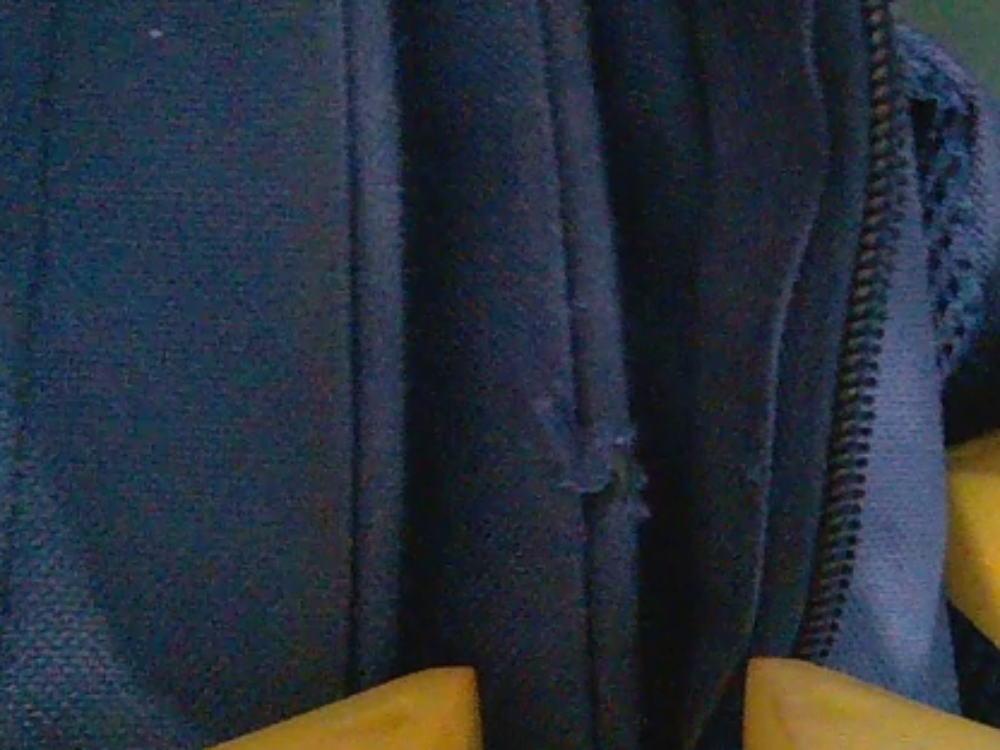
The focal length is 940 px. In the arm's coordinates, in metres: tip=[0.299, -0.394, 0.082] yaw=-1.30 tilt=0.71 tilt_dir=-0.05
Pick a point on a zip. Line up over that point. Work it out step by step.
Zip: at (878, 227)
Where the gripper would land: (615, 711)
Offset right in the image ≈ 0.020 m
Offset up in the image ≈ 0.044 m
Image right, in the arm's axes = (cos(yaw), sin(yaw)) = (cos(-1.30), sin(-1.30)) = (0.267, -0.964)
Image up, in the arm's axes = (-sin(yaw), cos(yaw)) = (0.964, 0.267)
Move = offset right · image right + offset up · image up = 0.020 · (0.267, -0.964) + 0.044 · (0.964, 0.267) = (0.048, -0.008) m
New position = tip + move = (0.299, -0.394) + (0.048, -0.008) = (0.347, -0.402) m
Length of the move = √(0.048² + (-0.008)²) = 0.049 m
Lined up to begin with (within 0.02 m)? 0.049 ≥ 0.02, so no
